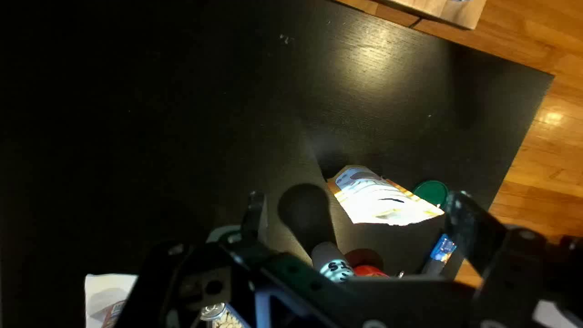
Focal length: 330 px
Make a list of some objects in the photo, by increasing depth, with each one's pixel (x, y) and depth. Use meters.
white snack pouch: [365, 197], 0.544 m
white snack pouch: [106, 294], 0.649 m
green lid: [435, 192], 0.707 m

